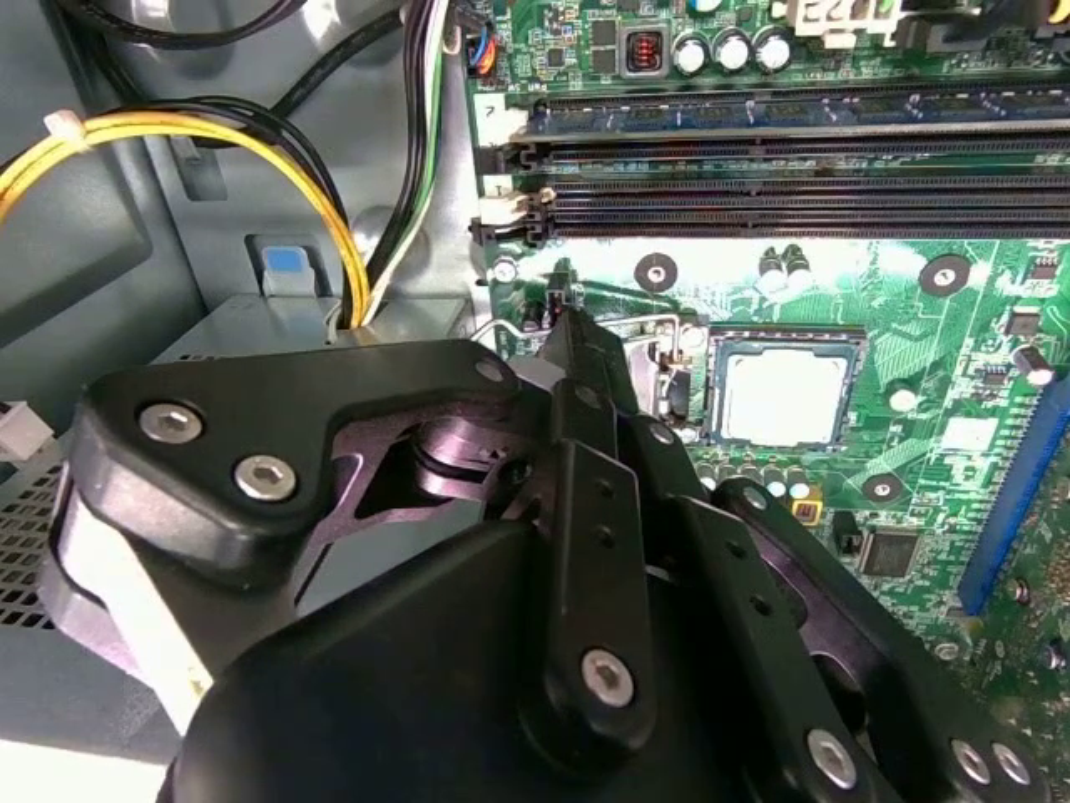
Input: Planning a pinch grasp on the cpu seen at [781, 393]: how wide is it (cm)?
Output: ~3.9 cm
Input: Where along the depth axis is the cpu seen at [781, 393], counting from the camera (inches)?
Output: ~7.7 in
